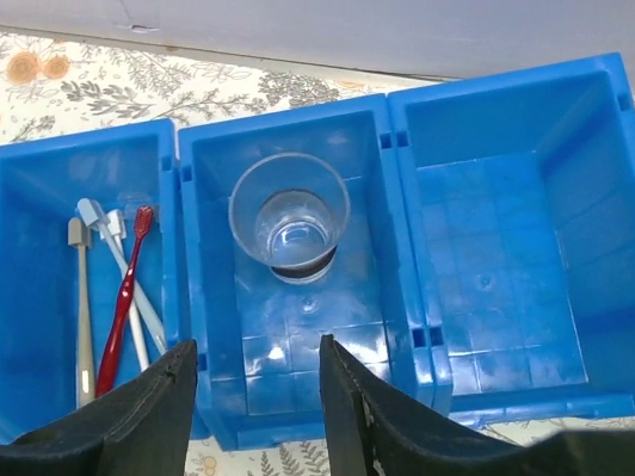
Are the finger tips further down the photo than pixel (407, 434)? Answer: no
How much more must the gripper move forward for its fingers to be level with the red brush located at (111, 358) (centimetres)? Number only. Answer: 14.1
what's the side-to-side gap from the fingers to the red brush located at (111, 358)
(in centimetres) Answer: left by 13.4
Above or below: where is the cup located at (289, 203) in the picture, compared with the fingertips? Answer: above
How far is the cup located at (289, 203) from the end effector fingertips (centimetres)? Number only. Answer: 25.0
